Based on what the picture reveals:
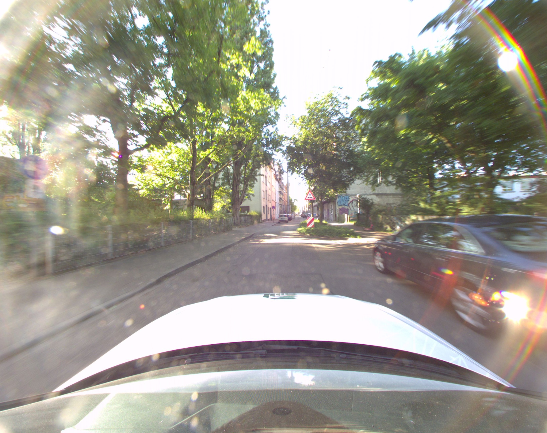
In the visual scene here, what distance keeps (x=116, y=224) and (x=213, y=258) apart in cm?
341

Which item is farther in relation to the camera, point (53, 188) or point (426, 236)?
point (53, 188)

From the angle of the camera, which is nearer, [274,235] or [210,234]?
[210,234]

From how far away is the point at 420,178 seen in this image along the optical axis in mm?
19058

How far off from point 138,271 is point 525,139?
11216mm

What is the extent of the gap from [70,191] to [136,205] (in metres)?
9.48

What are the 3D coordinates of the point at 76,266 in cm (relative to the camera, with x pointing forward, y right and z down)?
(568, -557, 141)

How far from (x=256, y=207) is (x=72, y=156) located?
94.6 feet

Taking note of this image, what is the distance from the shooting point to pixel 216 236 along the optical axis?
13931mm

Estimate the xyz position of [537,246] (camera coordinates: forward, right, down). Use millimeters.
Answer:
(2462, 3131, 371)

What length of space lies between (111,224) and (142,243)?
1.60 metres

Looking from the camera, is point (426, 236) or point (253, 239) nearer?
point (426, 236)

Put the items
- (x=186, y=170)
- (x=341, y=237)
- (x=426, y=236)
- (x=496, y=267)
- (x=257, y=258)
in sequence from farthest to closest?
(x=186, y=170) > (x=341, y=237) > (x=257, y=258) > (x=426, y=236) > (x=496, y=267)

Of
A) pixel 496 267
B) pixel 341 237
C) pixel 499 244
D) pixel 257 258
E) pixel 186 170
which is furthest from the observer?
pixel 186 170

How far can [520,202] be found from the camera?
8.25 metres

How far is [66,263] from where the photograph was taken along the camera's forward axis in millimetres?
5857

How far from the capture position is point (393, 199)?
30395mm

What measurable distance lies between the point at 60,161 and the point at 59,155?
3053cm

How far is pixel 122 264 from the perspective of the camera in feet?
20.4

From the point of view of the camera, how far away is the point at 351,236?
1207cm

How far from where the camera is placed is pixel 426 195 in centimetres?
1163

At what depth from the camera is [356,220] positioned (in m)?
21.5

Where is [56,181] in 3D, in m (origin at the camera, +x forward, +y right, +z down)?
(24.95, -26.89, -3.99)
